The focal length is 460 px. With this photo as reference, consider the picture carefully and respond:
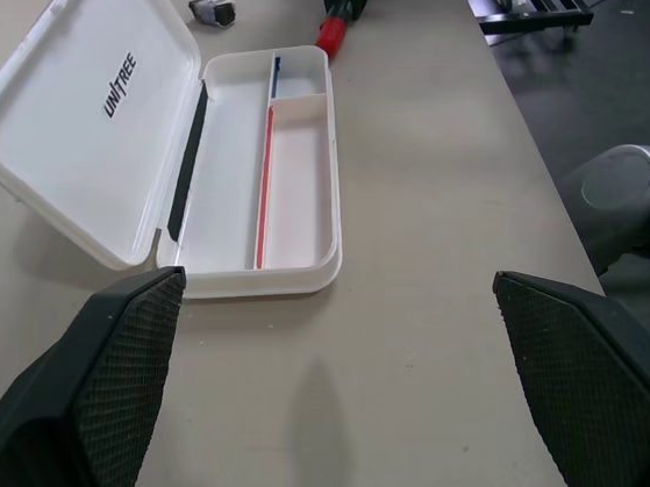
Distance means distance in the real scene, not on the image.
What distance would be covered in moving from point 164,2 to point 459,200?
8.38 inches

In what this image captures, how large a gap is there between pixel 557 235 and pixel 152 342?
7.92 inches

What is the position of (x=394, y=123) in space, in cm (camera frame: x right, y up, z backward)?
(4.2, 7.3, -28.4)

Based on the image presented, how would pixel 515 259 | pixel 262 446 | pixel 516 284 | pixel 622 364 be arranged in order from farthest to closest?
1. pixel 515 259
2. pixel 262 446
3. pixel 516 284
4. pixel 622 364

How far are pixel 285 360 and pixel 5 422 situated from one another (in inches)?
5.54

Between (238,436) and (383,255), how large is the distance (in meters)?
0.104

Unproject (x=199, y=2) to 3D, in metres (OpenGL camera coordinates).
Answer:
(-0.103, 0.197, -0.373)

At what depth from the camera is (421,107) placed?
0.960 ft

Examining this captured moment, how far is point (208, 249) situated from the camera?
0.225 metres

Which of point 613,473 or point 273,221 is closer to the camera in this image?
point 613,473

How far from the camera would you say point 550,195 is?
0.240m

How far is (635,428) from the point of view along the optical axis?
0.202 feet

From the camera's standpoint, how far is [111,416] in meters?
0.064

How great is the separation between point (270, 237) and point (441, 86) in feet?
0.533

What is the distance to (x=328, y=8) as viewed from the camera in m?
0.362

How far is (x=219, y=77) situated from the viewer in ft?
1.023

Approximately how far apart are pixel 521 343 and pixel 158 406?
73 mm

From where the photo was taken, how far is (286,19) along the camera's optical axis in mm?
383

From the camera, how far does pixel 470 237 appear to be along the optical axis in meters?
0.225

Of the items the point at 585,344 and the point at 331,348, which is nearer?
the point at 585,344

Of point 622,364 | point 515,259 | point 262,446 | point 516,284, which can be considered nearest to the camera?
point 622,364

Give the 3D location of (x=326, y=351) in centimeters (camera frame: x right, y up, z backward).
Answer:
(0.0, -4.5, -19.1)
